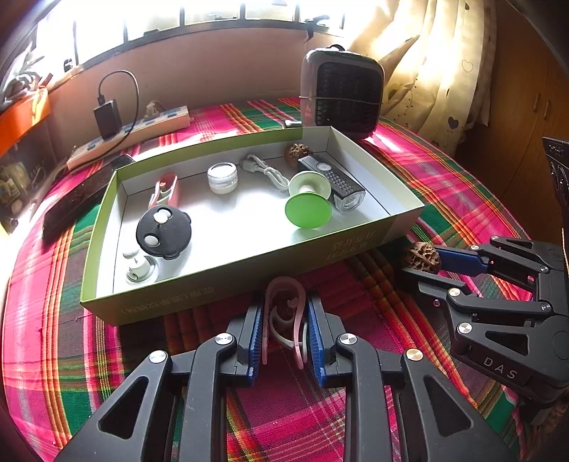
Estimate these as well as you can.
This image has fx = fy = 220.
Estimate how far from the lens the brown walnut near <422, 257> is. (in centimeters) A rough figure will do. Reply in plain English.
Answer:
The depth of the brown walnut near <422, 257> is 13 centimeters.
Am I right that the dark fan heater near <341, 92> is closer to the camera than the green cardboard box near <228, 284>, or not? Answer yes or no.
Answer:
No.
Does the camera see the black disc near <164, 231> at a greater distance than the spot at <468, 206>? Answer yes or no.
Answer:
No.
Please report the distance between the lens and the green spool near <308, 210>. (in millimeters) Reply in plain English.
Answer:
The green spool near <308, 210> lies at roughly 152 millimeters from the camera.
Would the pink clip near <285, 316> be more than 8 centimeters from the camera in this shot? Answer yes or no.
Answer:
Yes.
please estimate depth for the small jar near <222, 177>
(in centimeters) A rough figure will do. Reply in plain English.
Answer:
From the viewpoint of this photo, the small jar near <222, 177> is 18 centimeters away.
